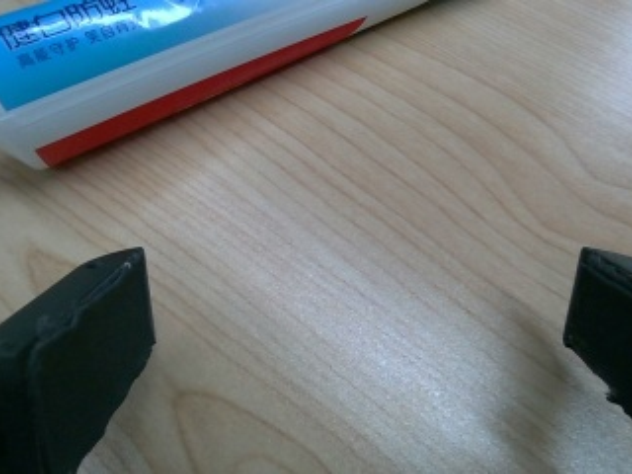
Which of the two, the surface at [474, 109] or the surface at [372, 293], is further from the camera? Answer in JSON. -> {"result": "surface at [474, 109]"}
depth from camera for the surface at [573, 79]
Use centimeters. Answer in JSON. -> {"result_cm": 14.4}
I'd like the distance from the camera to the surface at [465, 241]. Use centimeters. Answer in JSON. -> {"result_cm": 11.5}
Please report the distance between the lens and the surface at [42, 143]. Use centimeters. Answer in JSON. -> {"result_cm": 10.8}
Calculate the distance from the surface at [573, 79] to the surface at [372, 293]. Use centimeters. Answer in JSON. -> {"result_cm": 10.6}
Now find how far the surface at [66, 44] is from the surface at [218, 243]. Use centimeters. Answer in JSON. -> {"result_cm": 6.0}
